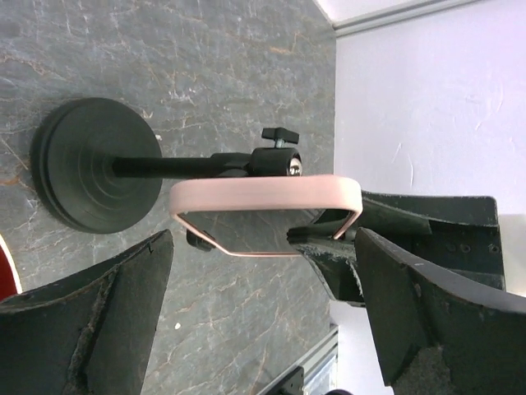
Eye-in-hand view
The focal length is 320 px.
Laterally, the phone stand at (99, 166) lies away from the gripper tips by 0.135 m to the left.
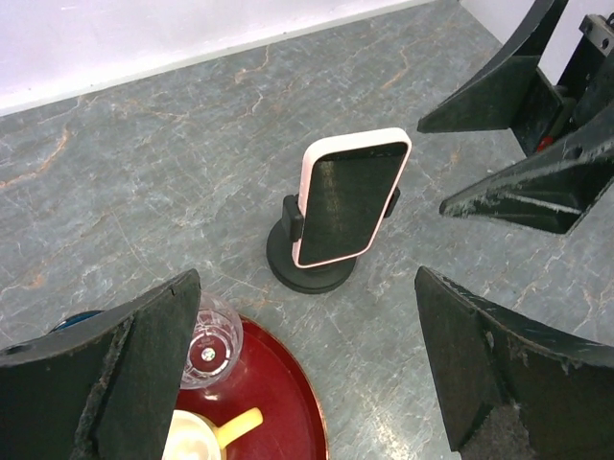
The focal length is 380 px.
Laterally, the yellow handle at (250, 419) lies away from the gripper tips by 0.048 m to the left.
